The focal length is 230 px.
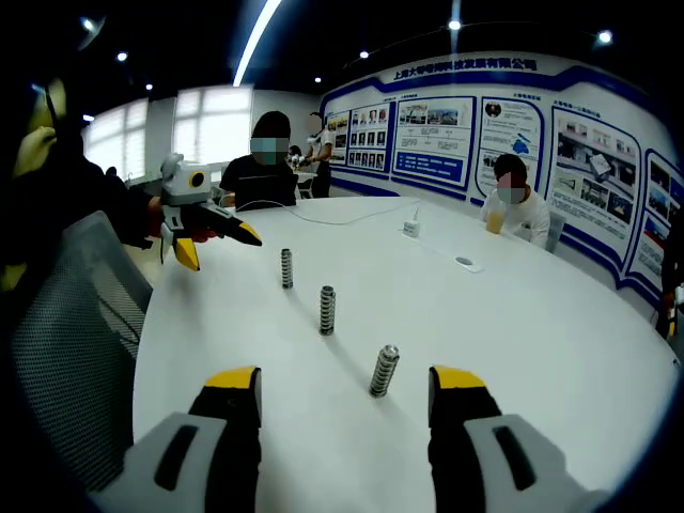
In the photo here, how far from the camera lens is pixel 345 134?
3.56 metres

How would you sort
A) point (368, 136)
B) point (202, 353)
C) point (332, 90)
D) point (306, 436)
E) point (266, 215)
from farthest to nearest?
point (332, 90)
point (368, 136)
point (266, 215)
point (202, 353)
point (306, 436)

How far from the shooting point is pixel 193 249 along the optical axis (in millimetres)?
214

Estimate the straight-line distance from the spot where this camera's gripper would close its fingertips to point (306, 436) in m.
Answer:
0.08

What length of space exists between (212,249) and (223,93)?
182.13 inches

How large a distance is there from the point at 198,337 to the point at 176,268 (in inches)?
8.16

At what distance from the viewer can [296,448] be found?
12.3cm

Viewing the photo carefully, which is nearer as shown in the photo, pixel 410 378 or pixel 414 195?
pixel 410 378

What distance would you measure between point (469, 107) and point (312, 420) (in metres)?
2.60

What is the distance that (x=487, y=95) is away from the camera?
138.8 centimetres

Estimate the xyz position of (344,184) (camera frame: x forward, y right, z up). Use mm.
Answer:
(3915, -20, 1443)

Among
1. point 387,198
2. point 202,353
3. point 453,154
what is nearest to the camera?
point 202,353

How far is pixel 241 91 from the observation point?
311.4 cm

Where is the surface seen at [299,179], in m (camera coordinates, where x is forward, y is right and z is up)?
(2.156, -0.469, 0.867)

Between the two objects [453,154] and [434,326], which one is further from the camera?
[453,154]

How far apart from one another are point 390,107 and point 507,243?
2827 mm

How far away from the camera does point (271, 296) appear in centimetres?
29.8

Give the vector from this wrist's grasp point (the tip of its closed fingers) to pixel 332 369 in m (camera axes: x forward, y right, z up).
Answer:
(0.074, -0.016, -0.040)

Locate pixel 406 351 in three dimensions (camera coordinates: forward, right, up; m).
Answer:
(0.226, 0.066, -0.095)

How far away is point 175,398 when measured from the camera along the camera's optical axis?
0.13m

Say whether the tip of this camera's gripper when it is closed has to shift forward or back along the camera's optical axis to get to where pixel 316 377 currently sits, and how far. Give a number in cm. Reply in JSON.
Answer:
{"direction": "forward", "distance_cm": 6.4}

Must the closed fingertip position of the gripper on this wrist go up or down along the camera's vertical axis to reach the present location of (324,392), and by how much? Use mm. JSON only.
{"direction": "down", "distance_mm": 52}

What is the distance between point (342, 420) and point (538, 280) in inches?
21.59

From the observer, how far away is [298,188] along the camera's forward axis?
2264mm

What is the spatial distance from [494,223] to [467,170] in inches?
61.62

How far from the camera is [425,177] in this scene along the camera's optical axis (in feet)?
7.87

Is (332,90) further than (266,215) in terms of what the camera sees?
Yes
